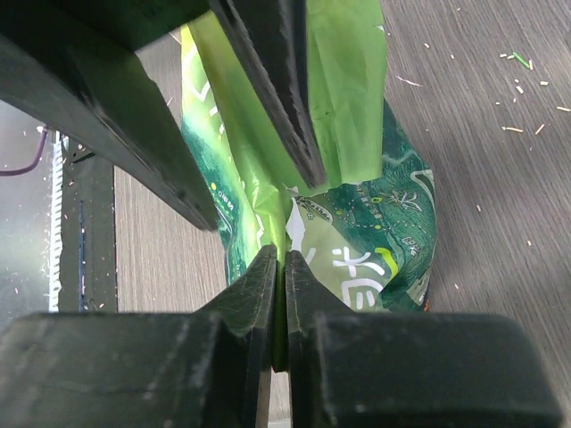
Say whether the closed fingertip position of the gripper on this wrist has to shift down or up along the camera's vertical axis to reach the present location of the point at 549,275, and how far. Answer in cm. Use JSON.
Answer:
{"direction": "down", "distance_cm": 2.4}

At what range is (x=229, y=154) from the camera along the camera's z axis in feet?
0.586

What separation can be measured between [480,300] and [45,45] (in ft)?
0.911

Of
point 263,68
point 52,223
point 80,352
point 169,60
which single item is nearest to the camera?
point 80,352

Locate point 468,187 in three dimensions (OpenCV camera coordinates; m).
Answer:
(0.140, -0.020, 0.268)

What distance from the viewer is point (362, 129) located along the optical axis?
16.9 centimetres

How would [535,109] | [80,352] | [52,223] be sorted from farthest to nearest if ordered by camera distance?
1. [52,223]
2. [535,109]
3. [80,352]

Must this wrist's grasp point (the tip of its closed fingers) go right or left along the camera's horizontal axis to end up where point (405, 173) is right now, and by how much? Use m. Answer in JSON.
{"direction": "right", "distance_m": 0.071}

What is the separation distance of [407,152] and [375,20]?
0.249 feet

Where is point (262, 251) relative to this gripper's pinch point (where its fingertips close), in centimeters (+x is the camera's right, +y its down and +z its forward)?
(-0.6, -0.4, -1.9)

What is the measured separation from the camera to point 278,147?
5.62 inches

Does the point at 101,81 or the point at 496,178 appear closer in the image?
the point at 101,81

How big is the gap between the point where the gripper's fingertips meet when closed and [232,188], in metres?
0.057

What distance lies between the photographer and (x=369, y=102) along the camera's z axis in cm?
17.0

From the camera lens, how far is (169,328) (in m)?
0.034

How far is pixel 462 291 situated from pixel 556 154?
11.8cm

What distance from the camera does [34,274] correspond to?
1.604ft

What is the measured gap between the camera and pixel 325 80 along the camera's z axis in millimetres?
169

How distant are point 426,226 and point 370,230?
0.092 feet

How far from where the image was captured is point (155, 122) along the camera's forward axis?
12.8 cm

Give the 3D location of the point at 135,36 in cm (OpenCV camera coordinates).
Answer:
(-5.7, -6.7, 13.0)

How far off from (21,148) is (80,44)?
24.14 inches

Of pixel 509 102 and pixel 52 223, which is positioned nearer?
pixel 509 102

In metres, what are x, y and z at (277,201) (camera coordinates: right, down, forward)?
(-0.003, -0.004, 0.135)

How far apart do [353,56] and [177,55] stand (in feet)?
1.174

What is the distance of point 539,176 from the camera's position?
24.9cm

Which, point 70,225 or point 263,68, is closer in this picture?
point 263,68
